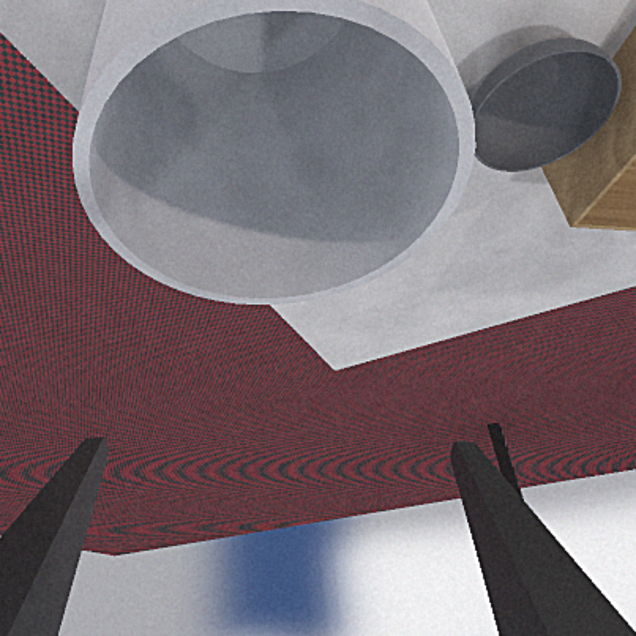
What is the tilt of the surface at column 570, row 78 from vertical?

about 56°

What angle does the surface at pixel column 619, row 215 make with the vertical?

about 0°

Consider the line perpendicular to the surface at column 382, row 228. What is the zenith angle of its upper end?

about 90°

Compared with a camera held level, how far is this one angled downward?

about 33°

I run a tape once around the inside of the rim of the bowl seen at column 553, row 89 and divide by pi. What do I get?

about 3.1 inches

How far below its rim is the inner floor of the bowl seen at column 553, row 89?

about 1.2 inches

